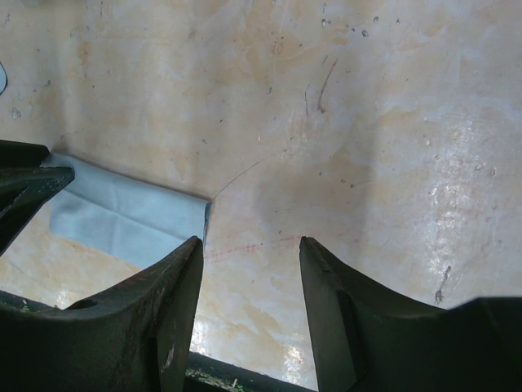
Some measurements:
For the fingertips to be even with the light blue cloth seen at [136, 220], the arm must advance 5.3 cm.
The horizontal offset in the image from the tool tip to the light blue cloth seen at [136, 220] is 8.4 cm to the left.
